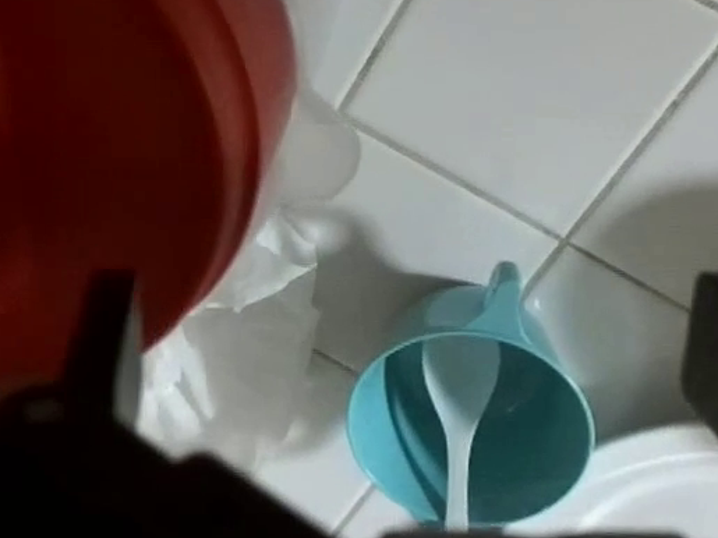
**how far away is the spot at pixel (378, 176) from the camera in this shot
Answer in mm. A rough figure will do. Number only.**
448

**Tell me how far into the scene the blue two-handled cup @ (372, 421) sits, measured from the camera. Answer in mm. A rough figure will do. Number only.**
455

**For the log: distance between the spot at pixel (418, 88) and the white spoon @ (456, 406) (mm)? A rough figure will do. Number only.**
141

